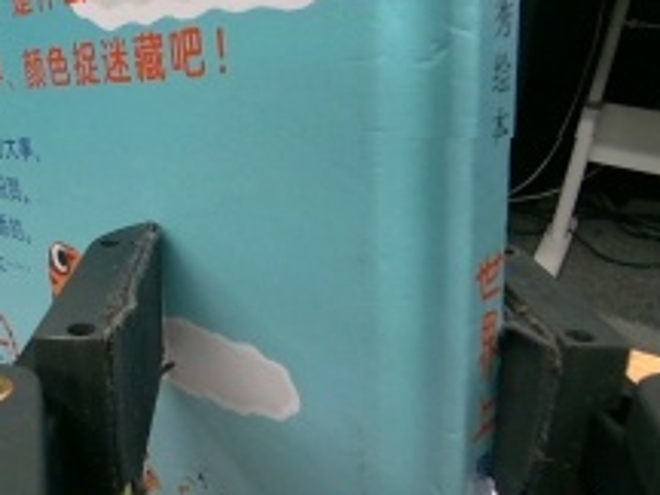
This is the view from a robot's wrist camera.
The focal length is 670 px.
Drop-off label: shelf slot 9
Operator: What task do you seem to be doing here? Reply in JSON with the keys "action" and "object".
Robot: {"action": "gripping", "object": "book"}
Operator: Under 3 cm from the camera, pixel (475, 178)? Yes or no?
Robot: No.
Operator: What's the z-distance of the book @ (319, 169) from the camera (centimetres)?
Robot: 7.4
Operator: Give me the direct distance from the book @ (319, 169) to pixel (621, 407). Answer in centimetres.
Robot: 4.3
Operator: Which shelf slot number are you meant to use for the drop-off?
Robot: The drop-off is shelf slot 9.
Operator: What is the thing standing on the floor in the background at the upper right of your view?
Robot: It is a pale frame with a slanted leg and a flat crosspiece, possibly part of a stand or a step stool.
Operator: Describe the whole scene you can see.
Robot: A light blue book with red and dark Chinese lettering and white cloud-like shapes fills most of the view, with its spine facing to the right. Two dark gripper fingers are on either side of it. Behind it on the right are a pale frame, some cables and a grey floor.
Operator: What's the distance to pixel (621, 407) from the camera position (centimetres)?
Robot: 7.9
